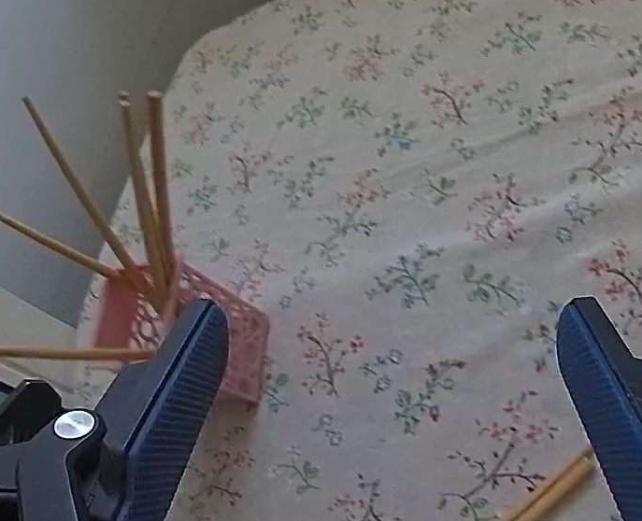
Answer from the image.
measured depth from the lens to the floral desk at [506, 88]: 0.404 meters.
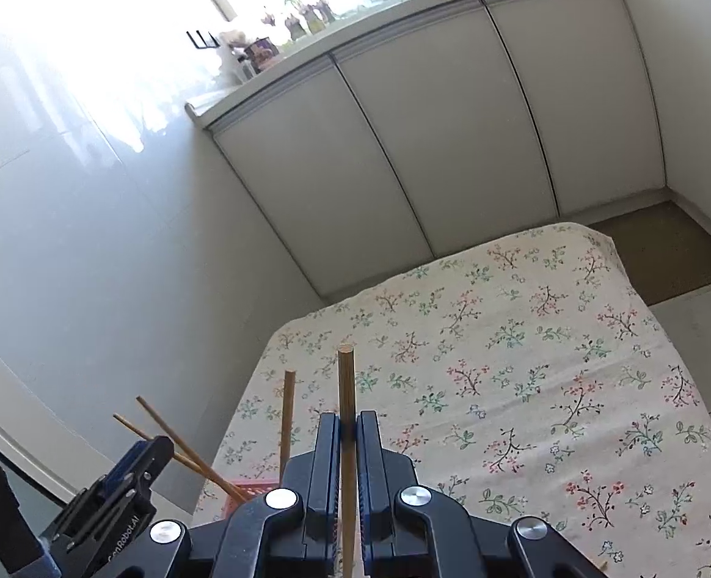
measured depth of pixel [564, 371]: 0.359 meters.
